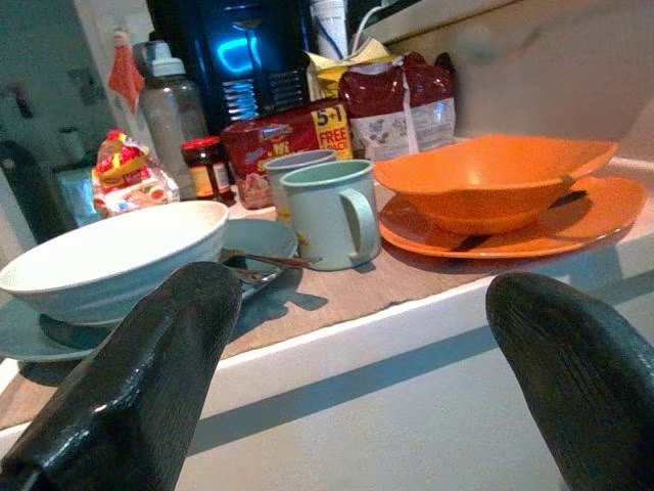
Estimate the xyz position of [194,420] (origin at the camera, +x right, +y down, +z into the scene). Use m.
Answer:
(-0.026, 0.033, 0.080)

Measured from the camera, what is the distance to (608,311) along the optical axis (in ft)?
0.232

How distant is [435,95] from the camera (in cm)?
59.1

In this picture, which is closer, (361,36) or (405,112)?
(405,112)

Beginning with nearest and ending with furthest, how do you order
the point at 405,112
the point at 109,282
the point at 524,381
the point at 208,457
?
the point at 524,381, the point at 109,282, the point at 208,457, the point at 405,112

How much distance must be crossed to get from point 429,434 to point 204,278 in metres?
0.322

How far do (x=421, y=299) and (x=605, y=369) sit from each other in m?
0.226

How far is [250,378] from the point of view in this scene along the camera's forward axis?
26.4 centimetres

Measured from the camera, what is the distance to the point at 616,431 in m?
0.062

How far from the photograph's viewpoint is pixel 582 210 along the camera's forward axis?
0.358 meters

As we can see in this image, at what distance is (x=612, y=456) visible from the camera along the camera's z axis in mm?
63

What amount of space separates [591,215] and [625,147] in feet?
0.308

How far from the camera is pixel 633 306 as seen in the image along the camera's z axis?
1.157 ft

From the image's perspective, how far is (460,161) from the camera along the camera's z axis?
438 millimetres

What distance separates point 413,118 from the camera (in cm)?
59.4

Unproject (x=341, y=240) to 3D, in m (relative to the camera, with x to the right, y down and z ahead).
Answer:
(0.008, -0.006, 0.335)

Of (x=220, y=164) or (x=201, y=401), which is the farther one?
(x=220, y=164)

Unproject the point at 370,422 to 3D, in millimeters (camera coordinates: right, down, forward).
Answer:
(30, 136, 324)

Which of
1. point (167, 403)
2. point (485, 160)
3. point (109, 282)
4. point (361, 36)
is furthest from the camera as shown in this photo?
point (361, 36)

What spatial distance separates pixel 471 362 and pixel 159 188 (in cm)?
43.8

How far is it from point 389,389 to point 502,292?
0.793 feet

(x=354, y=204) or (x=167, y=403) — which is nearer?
(x=167, y=403)

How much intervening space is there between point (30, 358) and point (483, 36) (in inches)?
22.55
